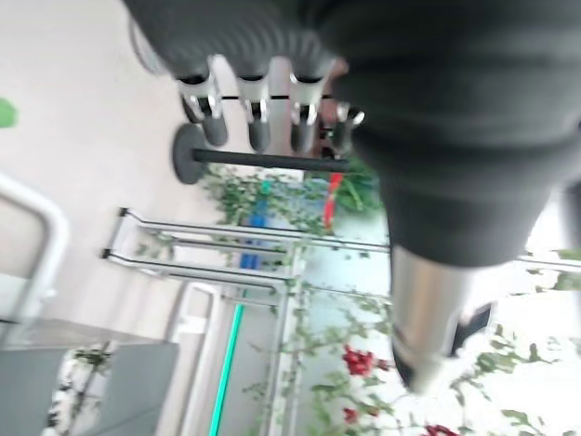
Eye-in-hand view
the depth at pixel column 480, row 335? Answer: about 96 mm
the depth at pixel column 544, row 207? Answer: about 65 mm
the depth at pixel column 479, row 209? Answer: about 64 mm
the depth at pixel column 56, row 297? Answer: about 739 mm
